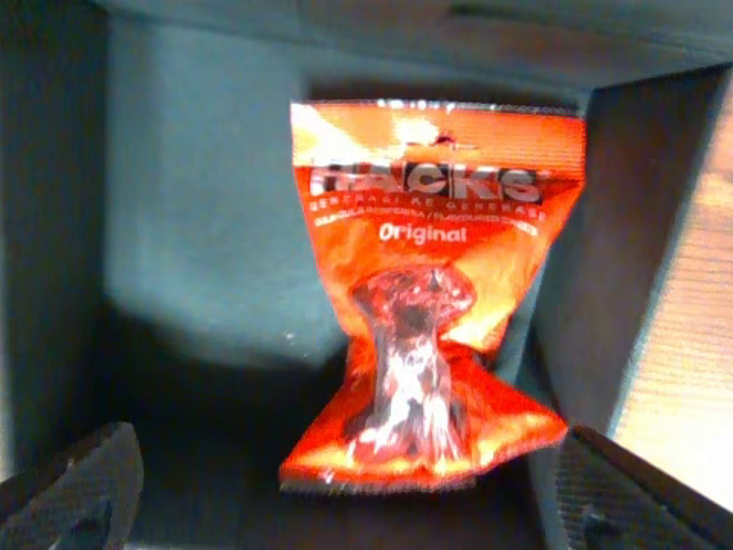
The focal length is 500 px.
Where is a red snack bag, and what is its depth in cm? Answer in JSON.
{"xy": [440, 184], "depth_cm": 17.8}
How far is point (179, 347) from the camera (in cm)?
22.9
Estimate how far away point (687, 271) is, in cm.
22.7
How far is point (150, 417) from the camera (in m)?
0.24
